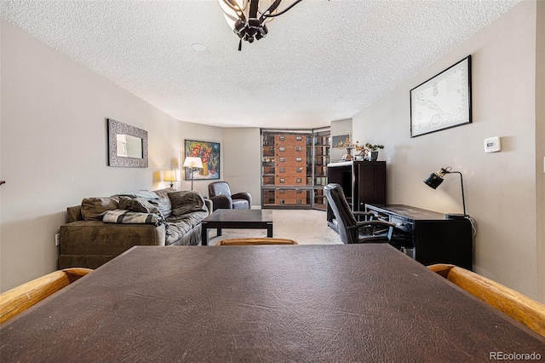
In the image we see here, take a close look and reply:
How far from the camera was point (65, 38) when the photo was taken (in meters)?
2.32

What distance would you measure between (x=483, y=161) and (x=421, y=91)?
126 cm

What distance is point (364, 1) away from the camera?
5.93 ft

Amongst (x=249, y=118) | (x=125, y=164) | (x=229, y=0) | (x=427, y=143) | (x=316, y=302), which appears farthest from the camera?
(x=249, y=118)

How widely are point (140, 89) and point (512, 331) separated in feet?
14.5

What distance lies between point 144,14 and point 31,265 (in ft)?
8.42

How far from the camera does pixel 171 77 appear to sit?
3213 millimetres

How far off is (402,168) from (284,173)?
158 inches

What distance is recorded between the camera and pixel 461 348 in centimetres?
46

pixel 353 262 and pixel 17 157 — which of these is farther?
pixel 17 157

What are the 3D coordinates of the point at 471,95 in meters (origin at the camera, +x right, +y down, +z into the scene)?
(1.90, -0.83, 2.26)

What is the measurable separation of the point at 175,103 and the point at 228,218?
9.19 feet

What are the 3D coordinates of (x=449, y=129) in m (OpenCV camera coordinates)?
(1.91, -0.56, 2.56)

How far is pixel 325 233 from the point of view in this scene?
4402 millimetres

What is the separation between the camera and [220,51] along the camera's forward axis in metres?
2.55

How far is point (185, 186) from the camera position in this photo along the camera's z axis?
19.9 feet

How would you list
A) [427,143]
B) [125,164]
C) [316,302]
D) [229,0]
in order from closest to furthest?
[316,302]
[229,0]
[427,143]
[125,164]

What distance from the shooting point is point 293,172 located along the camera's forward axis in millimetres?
7211

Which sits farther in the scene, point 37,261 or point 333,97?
point 333,97

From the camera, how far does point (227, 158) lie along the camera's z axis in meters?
6.95

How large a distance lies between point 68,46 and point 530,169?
4305 millimetres

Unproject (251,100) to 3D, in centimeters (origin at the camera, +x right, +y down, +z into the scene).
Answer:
(-38, -146, 428)
